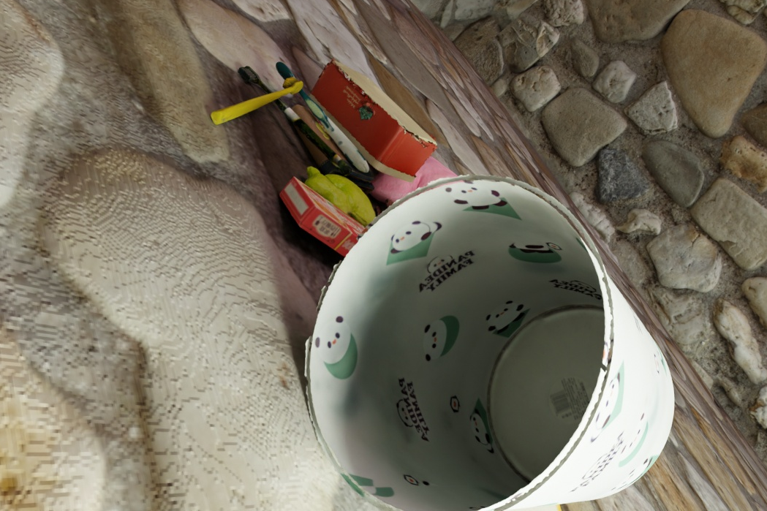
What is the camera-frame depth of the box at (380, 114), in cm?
84.3
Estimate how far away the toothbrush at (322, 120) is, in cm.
81.2
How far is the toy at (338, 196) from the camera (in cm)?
74.5
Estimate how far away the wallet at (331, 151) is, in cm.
82.3
